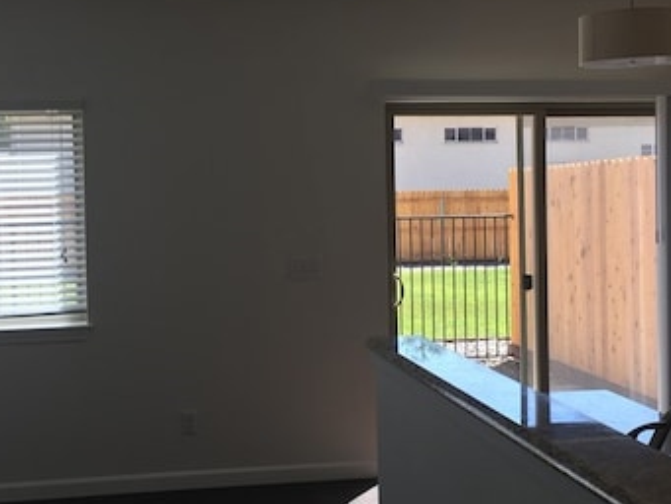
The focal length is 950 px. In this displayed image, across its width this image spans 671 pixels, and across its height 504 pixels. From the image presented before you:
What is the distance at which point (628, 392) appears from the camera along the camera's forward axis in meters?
5.55

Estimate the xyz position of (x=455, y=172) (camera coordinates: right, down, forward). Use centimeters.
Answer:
(66, -44, 519)

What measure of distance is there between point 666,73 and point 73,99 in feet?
10.4

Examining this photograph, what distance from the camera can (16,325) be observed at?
473 centimetres

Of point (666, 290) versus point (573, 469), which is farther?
point (666, 290)

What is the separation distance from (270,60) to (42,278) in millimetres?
1611

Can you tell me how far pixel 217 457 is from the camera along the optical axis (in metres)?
4.91

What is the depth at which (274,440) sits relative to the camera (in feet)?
16.3

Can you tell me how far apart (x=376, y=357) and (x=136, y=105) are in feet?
8.13

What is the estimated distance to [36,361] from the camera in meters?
4.72

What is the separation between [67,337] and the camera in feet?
15.6

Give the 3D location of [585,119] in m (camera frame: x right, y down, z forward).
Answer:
(1.41, -0.75, 5.34)

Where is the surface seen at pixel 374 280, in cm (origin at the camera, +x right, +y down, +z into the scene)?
(21, 15, 505)

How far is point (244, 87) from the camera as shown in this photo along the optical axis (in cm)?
486

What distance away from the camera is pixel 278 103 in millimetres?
4889

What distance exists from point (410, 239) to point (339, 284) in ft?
1.58

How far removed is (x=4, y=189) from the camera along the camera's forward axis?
4.70 metres

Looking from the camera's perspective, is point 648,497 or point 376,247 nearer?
point 648,497

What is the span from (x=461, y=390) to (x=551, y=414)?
29 cm

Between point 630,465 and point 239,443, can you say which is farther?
point 239,443

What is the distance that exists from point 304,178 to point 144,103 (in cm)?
90
